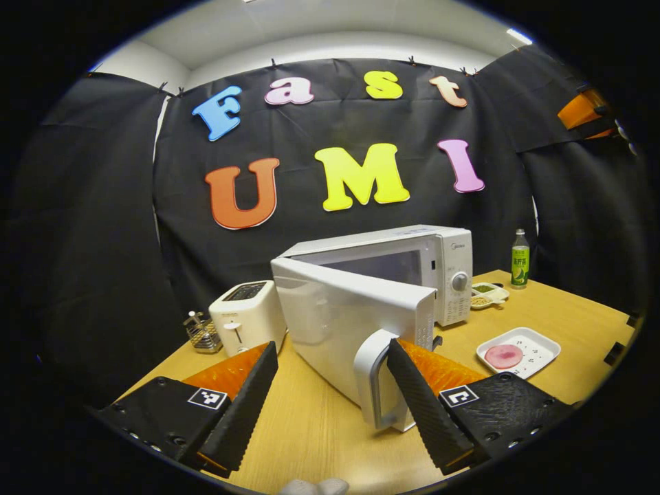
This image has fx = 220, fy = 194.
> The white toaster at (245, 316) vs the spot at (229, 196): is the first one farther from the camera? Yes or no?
no
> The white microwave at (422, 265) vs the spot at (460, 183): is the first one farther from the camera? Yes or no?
no
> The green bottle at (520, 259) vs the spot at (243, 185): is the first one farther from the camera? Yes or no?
no
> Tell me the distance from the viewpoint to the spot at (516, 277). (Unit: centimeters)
47.7 centimeters
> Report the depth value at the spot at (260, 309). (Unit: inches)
16.0 inches
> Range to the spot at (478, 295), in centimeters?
50.5 centimeters
